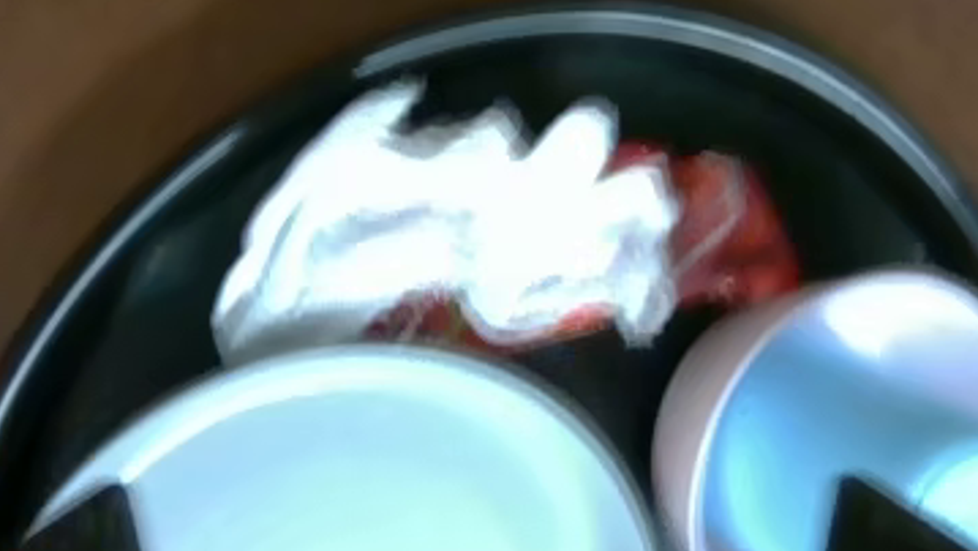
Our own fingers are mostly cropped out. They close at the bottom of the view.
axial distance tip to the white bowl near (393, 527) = 12.0 cm
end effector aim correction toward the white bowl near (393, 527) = 2.8 cm to the left, 12.3 cm down
